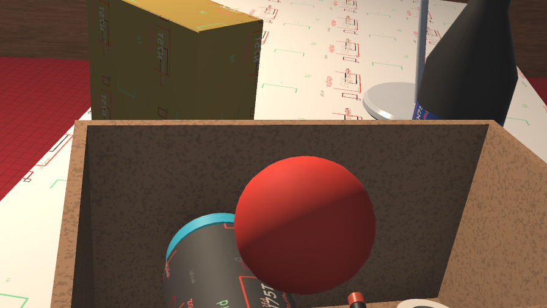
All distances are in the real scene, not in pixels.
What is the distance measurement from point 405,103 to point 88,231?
0.596 meters

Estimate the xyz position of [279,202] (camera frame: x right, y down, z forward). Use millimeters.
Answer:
(3, 25, 310)

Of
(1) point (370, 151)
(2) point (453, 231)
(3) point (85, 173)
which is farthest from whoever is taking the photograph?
(2) point (453, 231)

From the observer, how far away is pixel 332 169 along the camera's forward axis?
325mm

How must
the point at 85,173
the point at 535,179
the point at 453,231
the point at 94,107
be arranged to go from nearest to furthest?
the point at 85,173, the point at 535,179, the point at 453,231, the point at 94,107

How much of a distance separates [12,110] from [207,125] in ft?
6.927

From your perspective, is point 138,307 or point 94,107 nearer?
point 138,307

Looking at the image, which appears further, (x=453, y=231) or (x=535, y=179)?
(x=453, y=231)

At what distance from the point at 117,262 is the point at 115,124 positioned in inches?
4.29

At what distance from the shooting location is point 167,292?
1.231ft

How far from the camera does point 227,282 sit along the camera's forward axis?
34.1cm

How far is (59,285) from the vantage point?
251mm

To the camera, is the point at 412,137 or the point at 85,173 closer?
the point at 85,173

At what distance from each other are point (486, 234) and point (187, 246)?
22.5 centimetres

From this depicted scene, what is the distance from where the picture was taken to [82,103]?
2.405 m

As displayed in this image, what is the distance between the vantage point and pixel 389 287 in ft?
1.667

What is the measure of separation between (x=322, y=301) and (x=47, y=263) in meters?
0.235

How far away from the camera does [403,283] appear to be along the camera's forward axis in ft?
1.672

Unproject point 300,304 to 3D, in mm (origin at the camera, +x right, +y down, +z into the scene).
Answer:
(22, 122, 495)

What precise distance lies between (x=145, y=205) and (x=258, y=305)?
0.130 metres

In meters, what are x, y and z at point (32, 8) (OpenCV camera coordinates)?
(-1.062, -0.638, 2.673)

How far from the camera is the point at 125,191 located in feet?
1.340

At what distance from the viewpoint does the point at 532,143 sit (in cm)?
84.4
